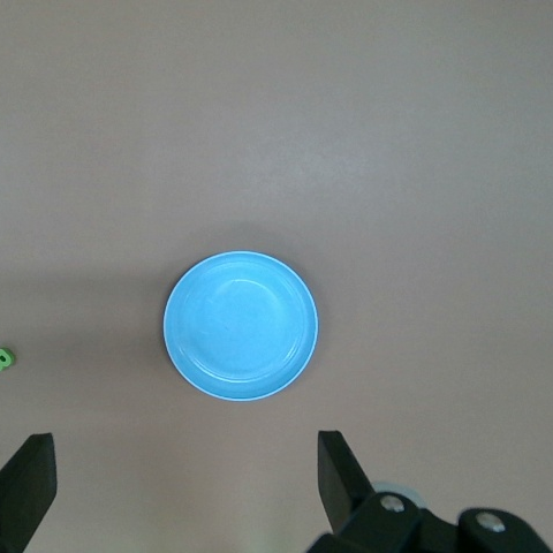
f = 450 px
Query: How far apart are the jaw tips and the blue plate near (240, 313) in inches? Leave out the unit.
Result: 16.9
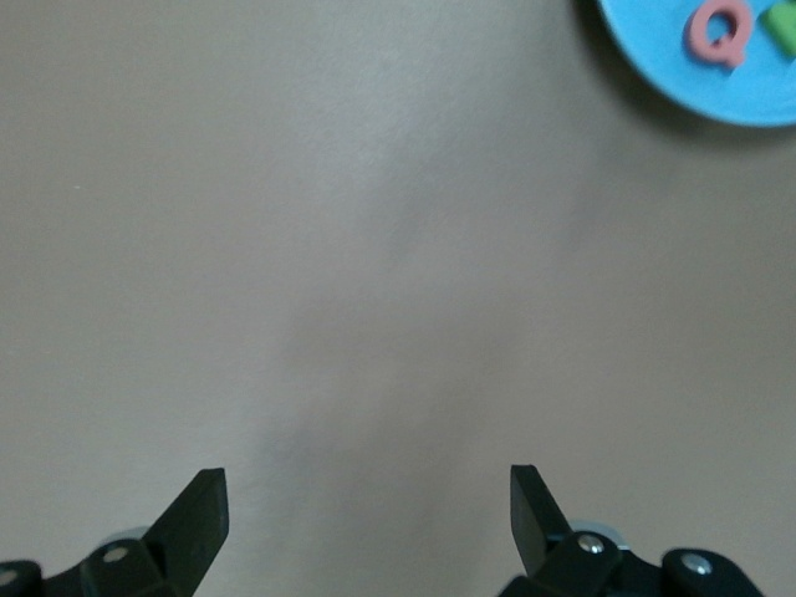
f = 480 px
Query: How far apart are the jaw tips and the blue plate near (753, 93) in inches? Leave out the unit.
Result: 11.5
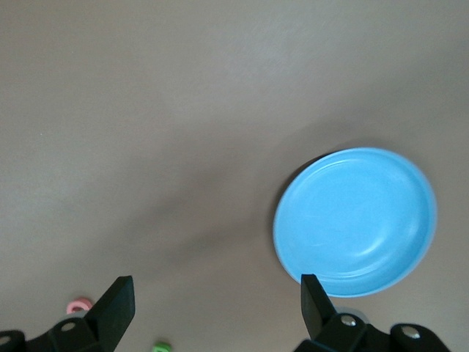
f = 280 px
Query: How far apart are the jaw tips and the blue plate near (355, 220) in inches? Leave out the unit.
Result: 10.3
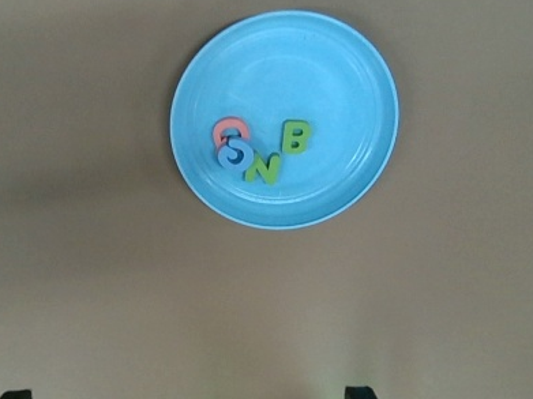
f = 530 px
Query: How far apart are the jaw tips and the blue plate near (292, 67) in inches? Leave out the unit.
Result: 13.6
